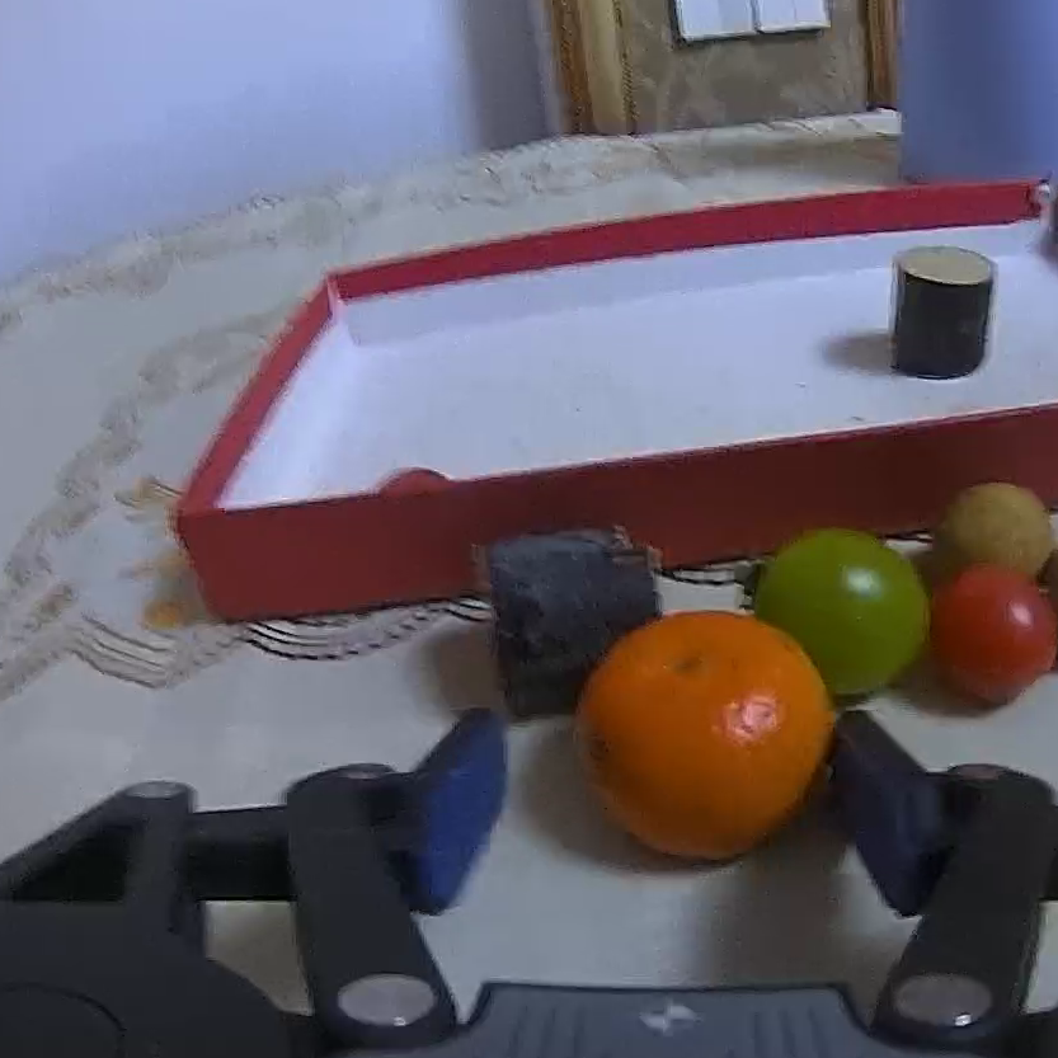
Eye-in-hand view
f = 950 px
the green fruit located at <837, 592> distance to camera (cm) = 17
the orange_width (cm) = 4
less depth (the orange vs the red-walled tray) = orange
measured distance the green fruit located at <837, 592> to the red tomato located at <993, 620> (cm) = 3
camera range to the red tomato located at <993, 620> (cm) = 17
